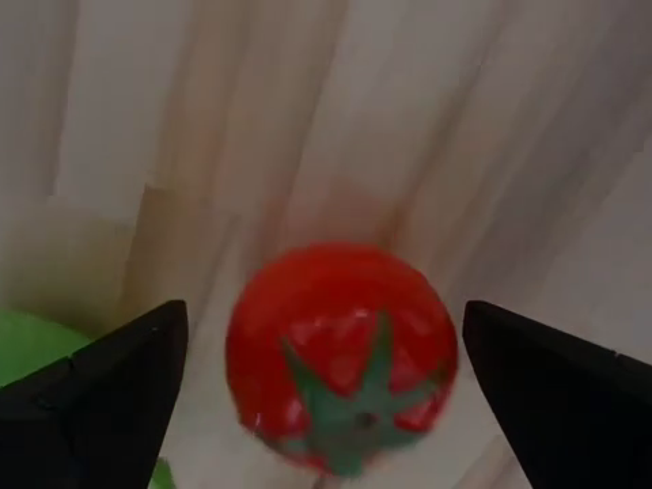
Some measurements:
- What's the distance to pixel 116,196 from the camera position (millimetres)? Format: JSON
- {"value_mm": 111}
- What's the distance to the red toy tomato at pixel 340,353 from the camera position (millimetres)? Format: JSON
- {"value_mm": 87}
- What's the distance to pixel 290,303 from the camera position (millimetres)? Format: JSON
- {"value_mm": 91}
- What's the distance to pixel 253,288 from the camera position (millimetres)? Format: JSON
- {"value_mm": 99}
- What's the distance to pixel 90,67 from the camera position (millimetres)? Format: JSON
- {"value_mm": 98}
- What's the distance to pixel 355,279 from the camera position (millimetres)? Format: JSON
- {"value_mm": 93}
